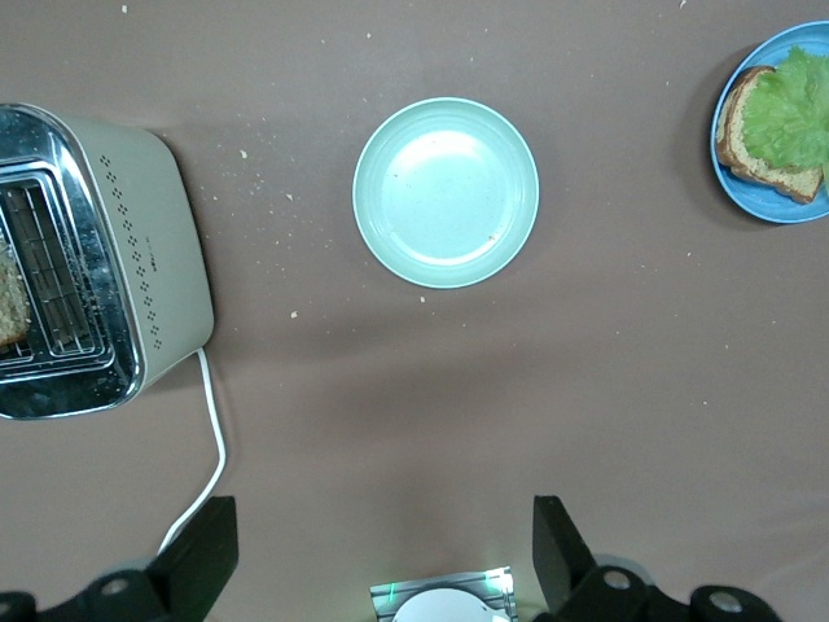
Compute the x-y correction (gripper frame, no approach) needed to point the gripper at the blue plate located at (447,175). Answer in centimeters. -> Right: 4.1 centimeters; up: 18.1 centimeters.
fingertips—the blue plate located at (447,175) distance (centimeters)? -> ~43.9 centimeters.
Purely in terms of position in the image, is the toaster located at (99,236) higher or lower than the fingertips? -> Higher.
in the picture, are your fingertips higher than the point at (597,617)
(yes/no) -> Yes.
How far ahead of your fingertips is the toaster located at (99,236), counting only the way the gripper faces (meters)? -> ~0.230 meters.
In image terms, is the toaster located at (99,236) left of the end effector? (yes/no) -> Yes.
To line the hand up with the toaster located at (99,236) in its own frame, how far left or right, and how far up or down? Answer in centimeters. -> Left: 23.7 centimeters; up: 10.4 centimeters.
